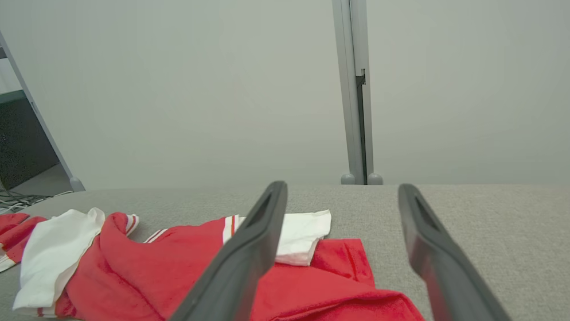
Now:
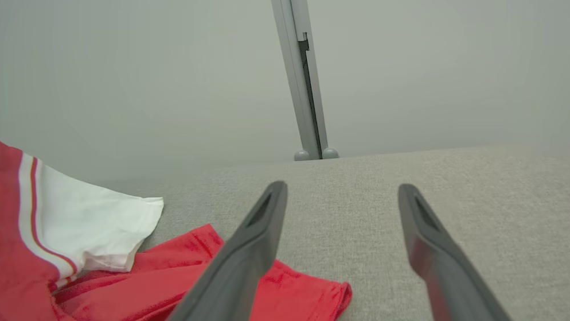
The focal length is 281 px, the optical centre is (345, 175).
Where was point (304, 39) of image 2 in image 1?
[361, 75]
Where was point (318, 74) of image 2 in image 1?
[371, 106]
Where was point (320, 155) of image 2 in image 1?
[365, 180]
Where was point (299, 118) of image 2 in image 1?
[349, 144]
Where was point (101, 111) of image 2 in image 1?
[175, 126]
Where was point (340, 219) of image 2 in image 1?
[401, 241]
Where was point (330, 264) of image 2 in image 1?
[396, 280]
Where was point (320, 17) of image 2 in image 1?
[378, 56]
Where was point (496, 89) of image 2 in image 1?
[543, 128]
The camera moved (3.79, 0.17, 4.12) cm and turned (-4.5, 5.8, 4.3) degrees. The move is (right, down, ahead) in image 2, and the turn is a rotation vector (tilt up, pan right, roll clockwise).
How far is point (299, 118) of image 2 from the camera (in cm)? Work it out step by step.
Same point in image 1: (349, 144)
Lens distortion: small
Corrected for the turn = (349, 144) rotated by (4.5, -5.8, -4.3) degrees = (317, 122)
Disparity in x = 317 - 299 = 18 px
Pixels from centre = 317 - 345 = -28 px
Depth = (focal length · move right - pixels from centre · move ahead) / disparity = (281 · 3.79 - (-28) · 4.12) / 18 = (1064.99 - (-115.36)) / 18 = 1180.35 / 18 = 65.6 cm
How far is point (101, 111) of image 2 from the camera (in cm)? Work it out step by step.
Same point in image 1: (175, 126)
Lens distortion: too large to triangulate
Estimated depth ≈ 65.5 cm
